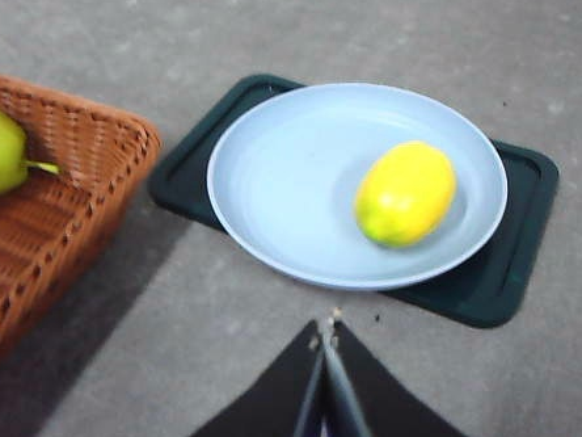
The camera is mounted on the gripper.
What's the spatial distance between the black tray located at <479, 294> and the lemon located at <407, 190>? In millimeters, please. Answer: 79 millimeters or so.
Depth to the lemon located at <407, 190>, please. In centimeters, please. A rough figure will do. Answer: Depth: 35 centimeters.
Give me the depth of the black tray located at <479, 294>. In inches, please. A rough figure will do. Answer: It's 14 inches away.
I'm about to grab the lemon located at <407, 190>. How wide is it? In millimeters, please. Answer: I'd say 52 millimeters.
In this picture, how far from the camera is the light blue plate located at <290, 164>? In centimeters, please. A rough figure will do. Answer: 43 centimeters from the camera.
